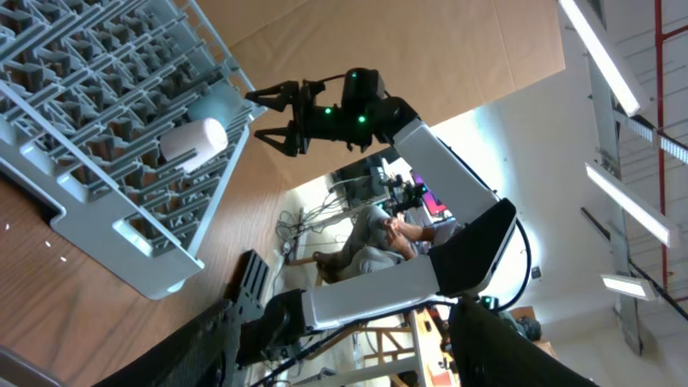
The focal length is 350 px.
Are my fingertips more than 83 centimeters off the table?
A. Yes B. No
B
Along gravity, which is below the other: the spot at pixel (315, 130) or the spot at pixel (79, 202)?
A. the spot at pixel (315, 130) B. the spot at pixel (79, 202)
B
